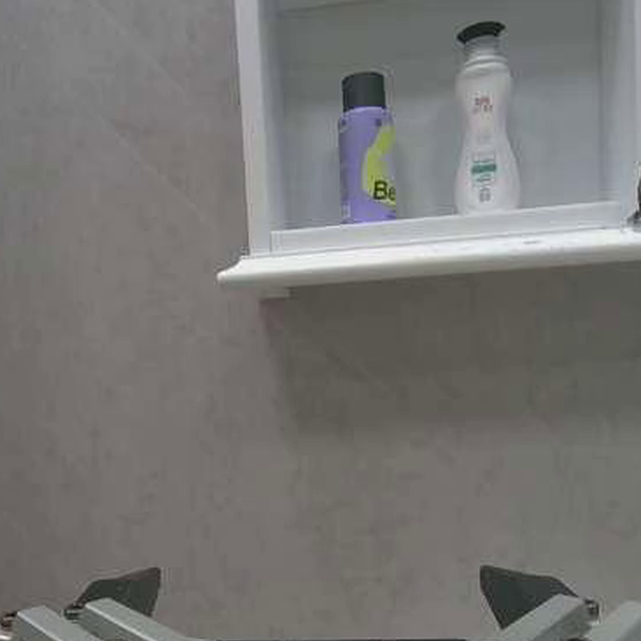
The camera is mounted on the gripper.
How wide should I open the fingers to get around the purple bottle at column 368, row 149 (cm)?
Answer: 4.2 cm
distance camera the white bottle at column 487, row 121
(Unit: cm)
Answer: 50.2 cm
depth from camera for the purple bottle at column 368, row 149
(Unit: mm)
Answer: 517 mm
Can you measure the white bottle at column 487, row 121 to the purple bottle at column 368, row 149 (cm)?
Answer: 9.0 cm
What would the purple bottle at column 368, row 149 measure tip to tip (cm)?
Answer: 11.2 cm
